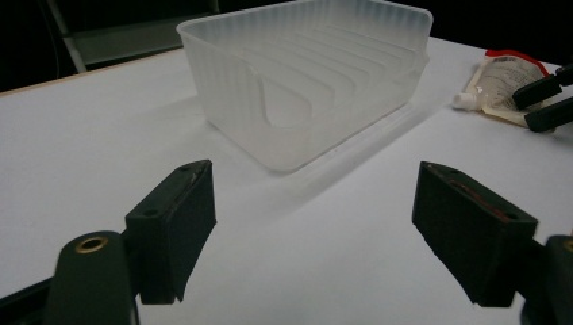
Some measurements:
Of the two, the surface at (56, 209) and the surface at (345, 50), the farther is the surface at (345, 50).
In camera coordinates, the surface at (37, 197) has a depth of 22.4 cm.
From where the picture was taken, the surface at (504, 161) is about 26.9 cm away.
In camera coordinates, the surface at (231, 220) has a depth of 21.2 cm.
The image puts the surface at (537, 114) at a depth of 29.8 cm.
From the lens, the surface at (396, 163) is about 26.4 cm away.
